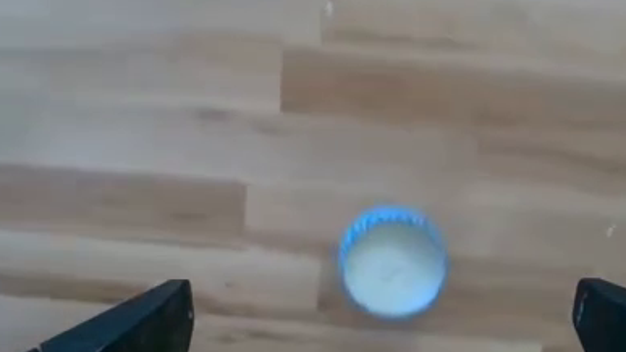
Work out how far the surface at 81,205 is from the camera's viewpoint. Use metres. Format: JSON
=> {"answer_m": 0.340}
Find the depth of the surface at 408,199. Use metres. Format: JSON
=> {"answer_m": 0.319}
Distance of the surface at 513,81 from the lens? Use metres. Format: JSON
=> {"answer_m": 0.304}
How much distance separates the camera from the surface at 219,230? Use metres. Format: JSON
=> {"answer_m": 0.333}
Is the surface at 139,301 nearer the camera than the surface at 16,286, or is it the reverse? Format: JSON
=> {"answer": "surface at 139,301"}
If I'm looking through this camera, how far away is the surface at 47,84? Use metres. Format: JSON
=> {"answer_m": 0.333}
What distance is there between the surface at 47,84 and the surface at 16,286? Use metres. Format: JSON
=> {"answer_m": 0.135}
